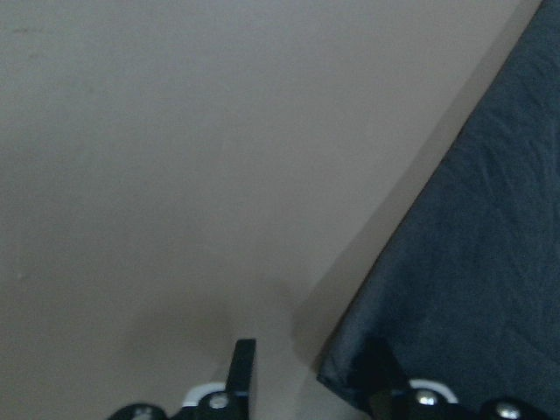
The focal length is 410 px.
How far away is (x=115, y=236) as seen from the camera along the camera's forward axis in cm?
14.5

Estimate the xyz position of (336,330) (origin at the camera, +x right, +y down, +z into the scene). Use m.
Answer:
(0.023, 0.048, 0.167)

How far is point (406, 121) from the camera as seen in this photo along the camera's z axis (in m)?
0.184

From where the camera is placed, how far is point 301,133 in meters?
0.167

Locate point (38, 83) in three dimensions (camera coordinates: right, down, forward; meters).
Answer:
(-0.084, -0.045, 0.140)

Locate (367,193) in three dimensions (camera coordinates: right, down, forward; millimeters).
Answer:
(37, -8, 174)

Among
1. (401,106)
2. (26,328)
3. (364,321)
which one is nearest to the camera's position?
(26,328)

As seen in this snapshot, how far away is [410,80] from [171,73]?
10.7 centimetres

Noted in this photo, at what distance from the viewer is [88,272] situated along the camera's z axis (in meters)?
0.142

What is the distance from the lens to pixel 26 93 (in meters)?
0.139

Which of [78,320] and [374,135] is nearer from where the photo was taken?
[78,320]

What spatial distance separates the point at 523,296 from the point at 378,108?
0.103 meters

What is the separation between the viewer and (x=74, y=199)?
0.466 ft

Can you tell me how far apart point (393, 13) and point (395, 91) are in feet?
0.122

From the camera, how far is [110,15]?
14.8 centimetres

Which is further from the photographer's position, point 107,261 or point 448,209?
point 448,209

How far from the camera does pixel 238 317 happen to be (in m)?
0.156

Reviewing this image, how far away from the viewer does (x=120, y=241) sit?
5.73 inches

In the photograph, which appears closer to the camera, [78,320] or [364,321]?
[78,320]

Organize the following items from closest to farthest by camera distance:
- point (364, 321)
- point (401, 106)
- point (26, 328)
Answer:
1. point (26, 328)
2. point (364, 321)
3. point (401, 106)

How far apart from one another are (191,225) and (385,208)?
0.083m

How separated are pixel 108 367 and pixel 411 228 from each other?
12.8cm

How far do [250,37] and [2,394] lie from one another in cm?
15.4
